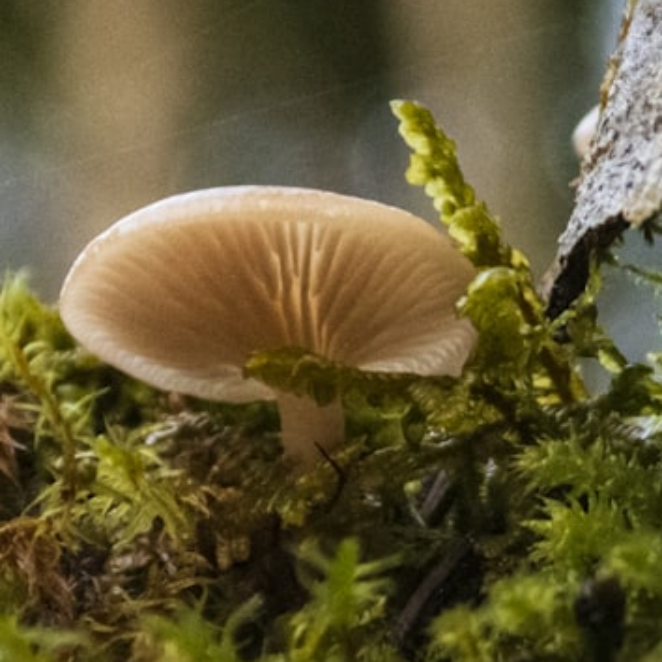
Say the depth of the spot at pixel (348, 333). About 0.133 m.
Distance of the mushroom at (270, 296) from the lens? 0.128 m, roughly.
what is distance between the spot at pixel (376, 285) and the mushroom at (270, 296) 0.008 m
Give the 3D distance separating the spot at pixel (444, 425) and the spot at pixel (348, 333). ~0.015 m
what depth is the spot at pixel (98, 505) at Depth: 0.118 m.
Give me the depth of the spot at pixel (444, 425). It's 0.120 m away.
How far away from the viewer does the spot at pixel (376, 285) sit? Somewhere near 0.127 m.
